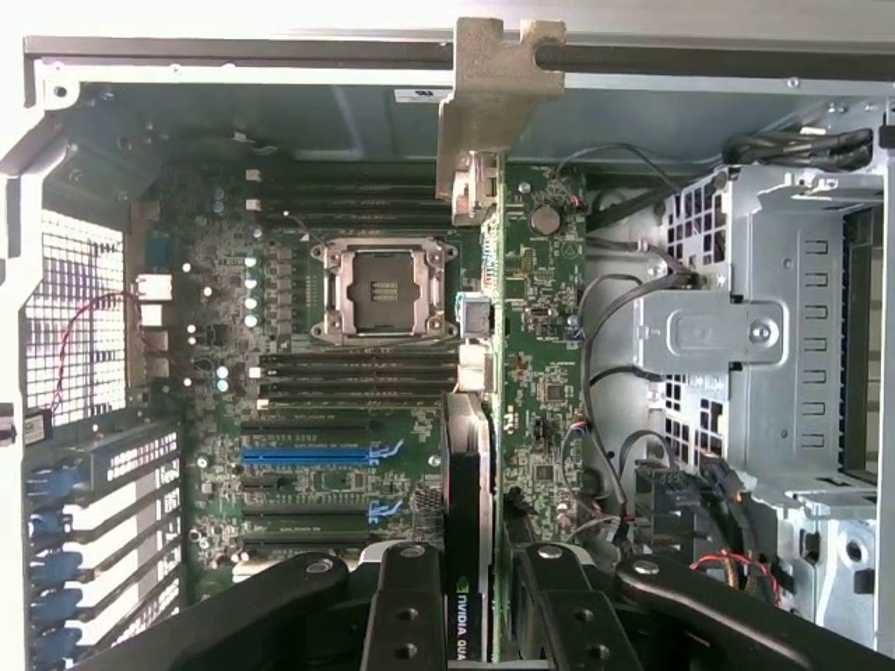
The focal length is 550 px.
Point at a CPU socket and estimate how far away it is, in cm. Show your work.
Position in the image: (383, 294)
Edge pixels: (325, 292), (444, 292)
Size in the image = 444 − 325 = 119 px
Physical size ≈ 8.3 cm
Depth = focal length × physical size ÷ size in the image = 550 × 8.3 ÷ 119 = 38.4 cm
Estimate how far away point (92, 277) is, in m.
0.315
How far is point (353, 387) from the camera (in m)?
0.387
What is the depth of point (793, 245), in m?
0.316
